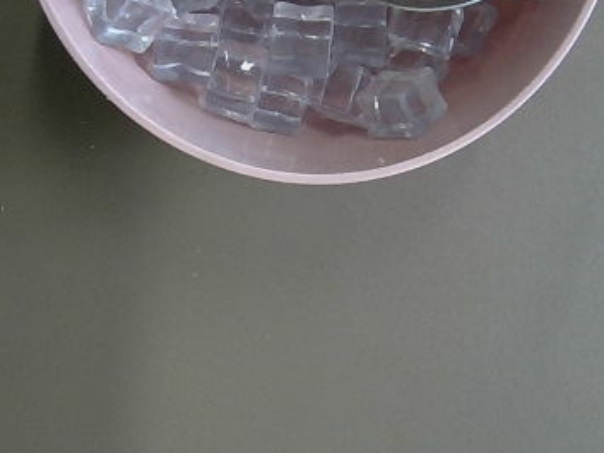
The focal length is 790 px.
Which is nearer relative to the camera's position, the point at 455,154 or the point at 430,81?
the point at 430,81

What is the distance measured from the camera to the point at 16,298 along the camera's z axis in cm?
36.0

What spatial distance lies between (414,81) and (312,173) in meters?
0.058

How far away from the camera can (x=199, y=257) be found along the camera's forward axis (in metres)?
0.364

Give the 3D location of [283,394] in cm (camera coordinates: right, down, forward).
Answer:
(-0.9, 7.9, 37.5)

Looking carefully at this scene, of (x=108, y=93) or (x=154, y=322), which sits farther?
(x=154, y=322)

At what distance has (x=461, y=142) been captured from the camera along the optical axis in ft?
0.882

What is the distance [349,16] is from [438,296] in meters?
0.144

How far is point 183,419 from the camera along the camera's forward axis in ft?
1.224

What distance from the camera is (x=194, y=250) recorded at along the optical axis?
363mm

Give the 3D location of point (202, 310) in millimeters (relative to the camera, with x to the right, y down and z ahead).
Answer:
(-46, 39, 367)

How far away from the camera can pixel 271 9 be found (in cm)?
29.7

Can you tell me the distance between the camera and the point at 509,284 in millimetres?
375

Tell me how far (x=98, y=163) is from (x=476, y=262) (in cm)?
18.0

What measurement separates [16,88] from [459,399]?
0.250 meters

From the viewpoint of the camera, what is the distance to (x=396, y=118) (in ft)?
0.979

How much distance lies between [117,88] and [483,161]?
0.593ft

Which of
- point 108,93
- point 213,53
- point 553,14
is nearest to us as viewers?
point 108,93

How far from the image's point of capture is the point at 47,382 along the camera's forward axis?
366mm

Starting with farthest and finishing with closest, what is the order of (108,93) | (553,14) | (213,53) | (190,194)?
(190,194) > (213,53) > (553,14) > (108,93)

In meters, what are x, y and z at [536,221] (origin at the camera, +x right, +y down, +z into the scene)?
(0.109, -0.003, 0.372)

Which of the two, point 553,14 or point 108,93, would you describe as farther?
point 553,14

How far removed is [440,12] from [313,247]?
0.124 m
